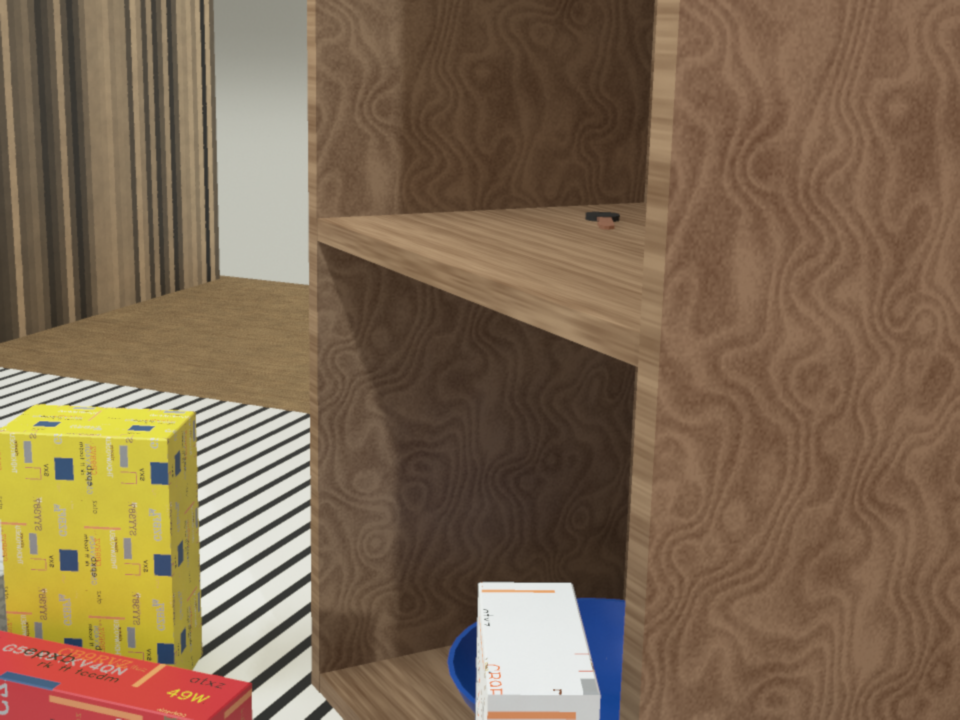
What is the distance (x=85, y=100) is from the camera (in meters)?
4.747

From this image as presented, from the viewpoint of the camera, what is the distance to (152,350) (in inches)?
174.53

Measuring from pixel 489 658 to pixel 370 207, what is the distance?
1.153 feet

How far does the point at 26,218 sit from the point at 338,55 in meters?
4.092

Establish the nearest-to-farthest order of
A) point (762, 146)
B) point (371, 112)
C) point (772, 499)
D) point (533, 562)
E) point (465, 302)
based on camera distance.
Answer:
point (762, 146), point (772, 499), point (371, 112), point (465, 302), point (533, 562)

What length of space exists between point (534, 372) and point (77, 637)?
12.17 inches

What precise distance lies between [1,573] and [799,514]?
54.8 cm

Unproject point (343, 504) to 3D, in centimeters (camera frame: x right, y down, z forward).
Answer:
(-7.9, 8.3, 77.7)

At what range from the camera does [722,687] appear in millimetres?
512

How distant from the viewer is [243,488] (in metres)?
1.142

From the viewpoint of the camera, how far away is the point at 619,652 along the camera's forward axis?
0.793 metres

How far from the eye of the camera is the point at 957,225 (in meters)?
0.517

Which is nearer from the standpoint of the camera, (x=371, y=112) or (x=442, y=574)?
(x=371, y=112)

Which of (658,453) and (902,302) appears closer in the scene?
(658,453)

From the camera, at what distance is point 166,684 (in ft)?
2.354

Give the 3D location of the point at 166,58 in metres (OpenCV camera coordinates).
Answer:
(-1.200, -1.154, 5.164)

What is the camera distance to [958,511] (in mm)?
554

